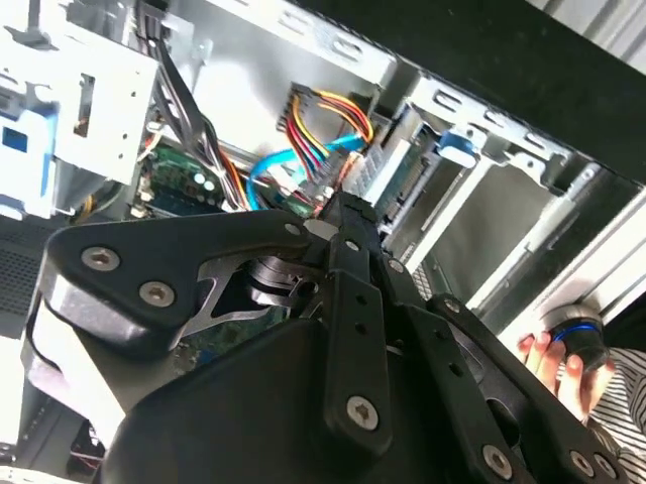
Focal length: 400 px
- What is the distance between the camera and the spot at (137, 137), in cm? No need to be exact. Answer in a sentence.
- The estimated depth of the spot at (137, 137) from the camera is 18 centimeters.
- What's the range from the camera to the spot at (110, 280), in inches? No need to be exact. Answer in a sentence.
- Relative to the camera, the spot at (110, 280) sits at a depth of 3 inches.
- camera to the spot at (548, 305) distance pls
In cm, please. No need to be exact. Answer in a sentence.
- In camera coordinates, the spot at (548, 305) has a depth of 46 centimeters.
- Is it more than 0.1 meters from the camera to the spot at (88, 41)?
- yes
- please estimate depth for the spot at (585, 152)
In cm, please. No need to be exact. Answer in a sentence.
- The depth of the spot at (585, 152) is 17 centimeters.
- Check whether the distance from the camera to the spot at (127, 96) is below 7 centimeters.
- no
